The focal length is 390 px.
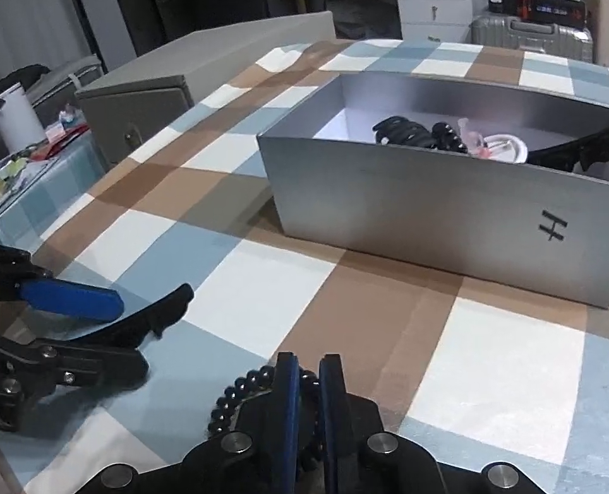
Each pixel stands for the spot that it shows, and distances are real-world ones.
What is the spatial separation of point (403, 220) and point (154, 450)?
5.77 inches

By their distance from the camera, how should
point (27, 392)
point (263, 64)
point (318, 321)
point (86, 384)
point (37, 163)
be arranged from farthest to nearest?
point (37, 163) > point (263, 64) > point (318, 321) > point (86, 384) > point (27, 392)

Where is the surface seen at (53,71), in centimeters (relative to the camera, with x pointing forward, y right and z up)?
(166.8, -138.6, 98.7)

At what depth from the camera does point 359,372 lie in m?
0.148

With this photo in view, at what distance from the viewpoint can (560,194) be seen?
0.398 feet

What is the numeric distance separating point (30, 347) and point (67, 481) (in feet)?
0.216

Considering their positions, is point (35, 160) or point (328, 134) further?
point (35, 160)

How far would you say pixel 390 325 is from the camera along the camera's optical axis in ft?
0.531

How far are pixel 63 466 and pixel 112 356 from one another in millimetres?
63

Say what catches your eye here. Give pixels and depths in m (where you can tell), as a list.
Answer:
- open grey box [457,211]: 0.152 m
- black beaded bracelet [246,388]

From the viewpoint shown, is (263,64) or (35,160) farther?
(35,160)

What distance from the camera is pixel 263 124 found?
14.01 inches

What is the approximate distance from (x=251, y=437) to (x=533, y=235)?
129 millimetres

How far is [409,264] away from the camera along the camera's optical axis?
18.7 centimetres

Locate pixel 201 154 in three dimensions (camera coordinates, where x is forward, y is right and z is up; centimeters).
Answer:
(33.4, -9.2, 8.3)

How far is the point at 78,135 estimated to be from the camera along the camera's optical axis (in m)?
0.845

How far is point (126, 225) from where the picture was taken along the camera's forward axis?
10.70 inches

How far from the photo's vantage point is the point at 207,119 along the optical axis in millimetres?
406
